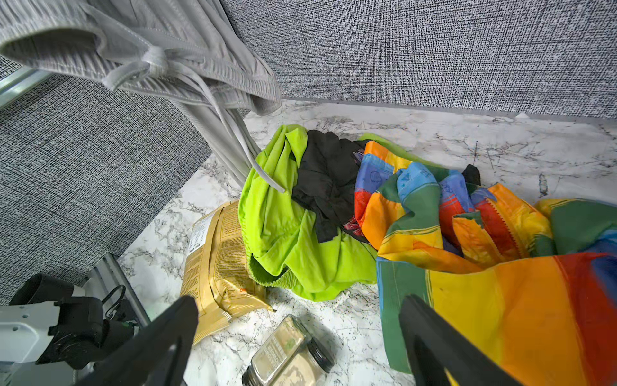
To avoid the rainbow-striped fabric seen at (485,284), the gripper should sidestep left.
In the frame, the lime green fabric seen at (286,233) relative to the rainbow-striped fabric seen at (485,284) is on the left.
Horizontal move in the image needed to bring the gold snack bag seen at (216,261) to the rainbow-striped fabric seen at (485,284): right.
the lime green fabric seen at (286,233) is the destination; in depth from the camera, the rainbow-striped fabric seen at (485,284) goes farther
the depth move for the gold snack bag seen at (216,261) to reach the lime green fabric seen at (286,233), relative to the camera, is closer
